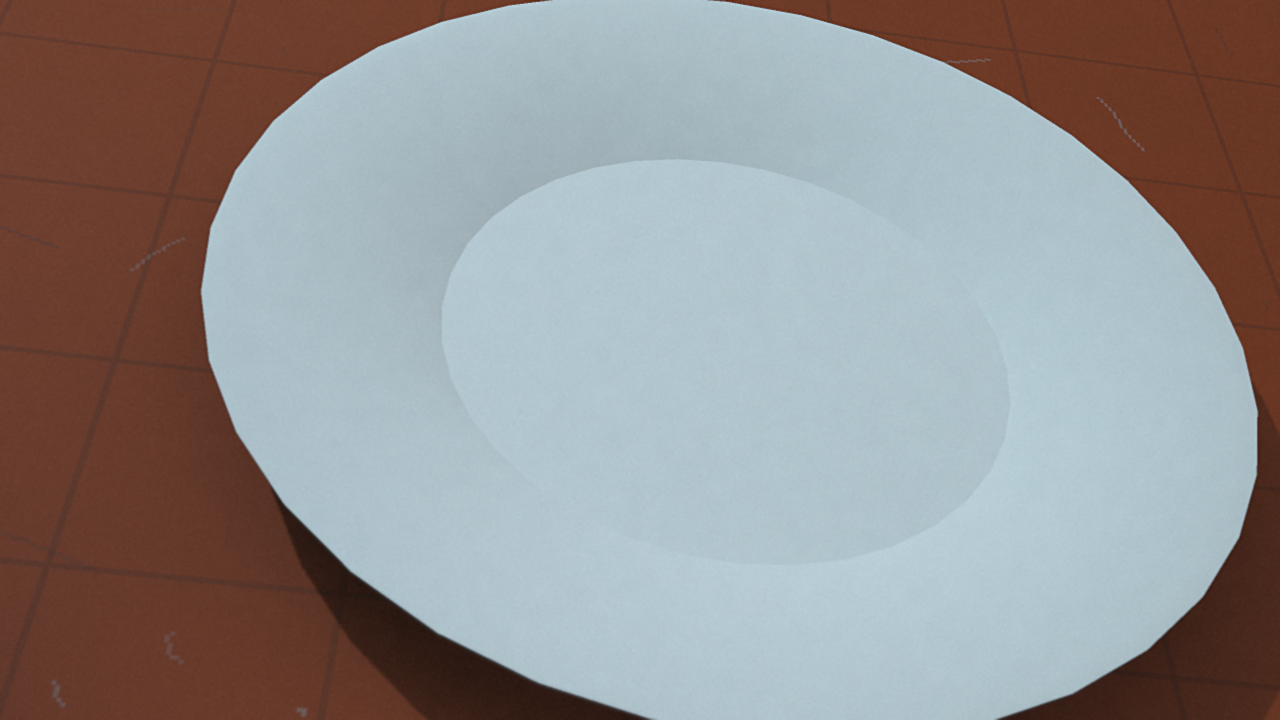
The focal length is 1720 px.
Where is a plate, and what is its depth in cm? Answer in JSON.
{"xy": [729, 365], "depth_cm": 27.0}
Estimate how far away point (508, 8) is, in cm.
31.3
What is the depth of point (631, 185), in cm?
29.9
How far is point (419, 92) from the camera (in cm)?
29.4
